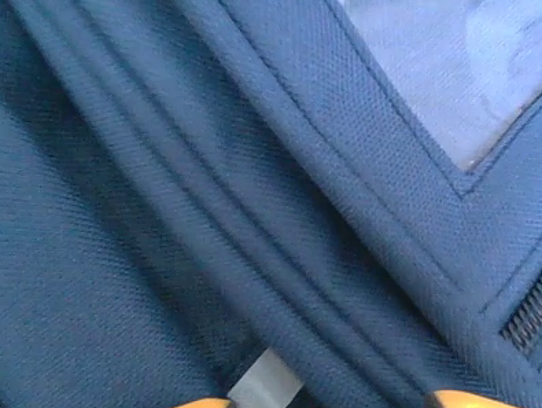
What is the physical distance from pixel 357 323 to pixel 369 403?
15 mm

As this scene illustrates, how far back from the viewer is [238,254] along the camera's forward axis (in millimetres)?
94

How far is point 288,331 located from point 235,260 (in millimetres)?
16

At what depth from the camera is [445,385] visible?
0.310 ft

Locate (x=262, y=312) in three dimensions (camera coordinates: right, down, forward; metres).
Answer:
(-0.001, 0.019, 0.094)

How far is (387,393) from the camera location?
95 mm

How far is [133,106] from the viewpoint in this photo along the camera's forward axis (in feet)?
0.300

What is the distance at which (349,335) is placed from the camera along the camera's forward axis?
0.094 meters

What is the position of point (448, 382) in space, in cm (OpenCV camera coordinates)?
(3.3, 3.3, 9.5)

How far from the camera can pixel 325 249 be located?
95mm

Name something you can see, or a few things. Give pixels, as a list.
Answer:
- white tag [262, 393]

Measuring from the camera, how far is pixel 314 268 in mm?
94

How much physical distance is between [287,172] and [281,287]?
2.0 centimetres

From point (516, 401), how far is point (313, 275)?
0.044 m

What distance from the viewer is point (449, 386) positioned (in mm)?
95
